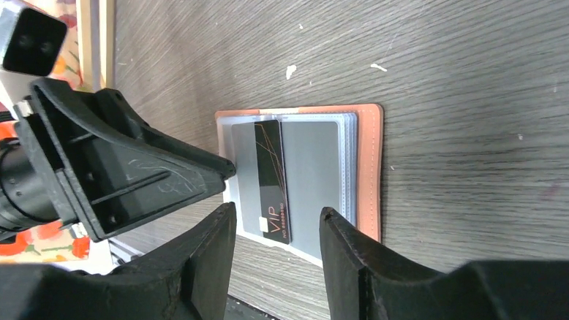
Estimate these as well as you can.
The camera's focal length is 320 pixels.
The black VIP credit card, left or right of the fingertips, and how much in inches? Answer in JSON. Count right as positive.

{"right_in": -0.2}

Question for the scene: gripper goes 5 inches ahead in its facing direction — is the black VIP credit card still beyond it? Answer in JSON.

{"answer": false}

